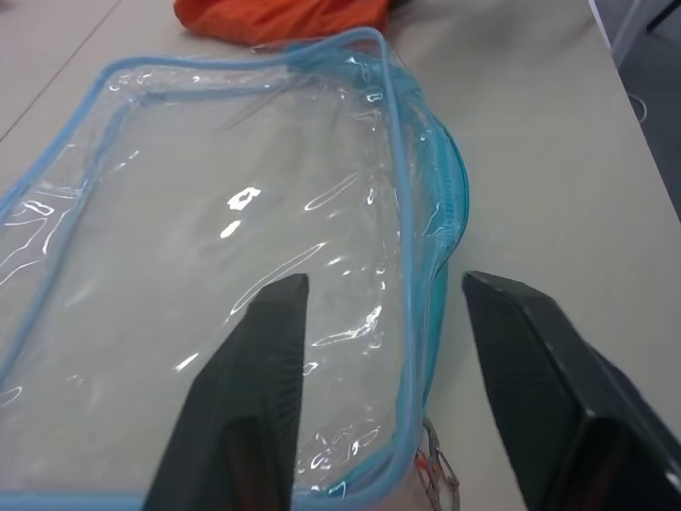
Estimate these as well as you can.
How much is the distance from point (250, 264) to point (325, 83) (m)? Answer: Roughly 0.142 m
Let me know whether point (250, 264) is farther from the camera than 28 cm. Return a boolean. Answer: False
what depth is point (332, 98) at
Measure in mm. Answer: Roughly 268 mm
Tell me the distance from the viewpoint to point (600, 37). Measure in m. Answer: Roughly 0.298 m
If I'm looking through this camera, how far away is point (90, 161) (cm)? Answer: Roughly 27.4 cm
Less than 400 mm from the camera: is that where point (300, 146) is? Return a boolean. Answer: True
